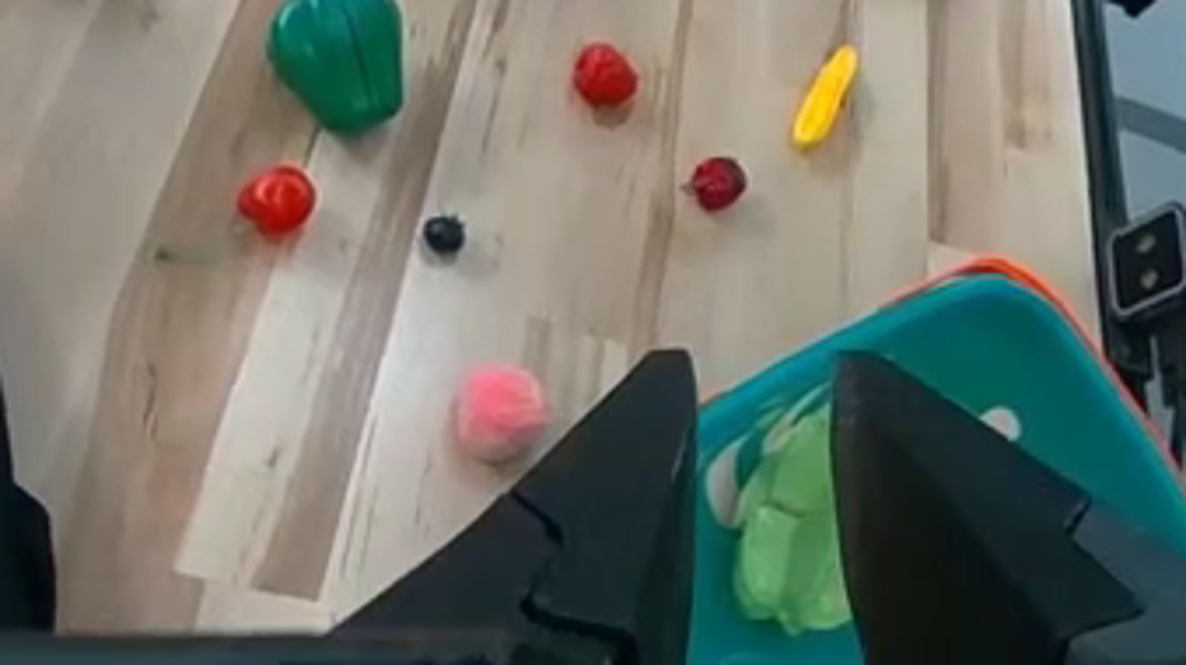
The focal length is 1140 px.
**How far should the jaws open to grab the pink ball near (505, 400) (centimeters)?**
3.0 centimeters.

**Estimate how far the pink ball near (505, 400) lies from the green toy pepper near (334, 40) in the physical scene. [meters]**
0.141 meters.

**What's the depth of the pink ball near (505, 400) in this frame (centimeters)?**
38.1 centimeters.

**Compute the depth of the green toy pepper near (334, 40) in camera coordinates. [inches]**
15.8 inches.

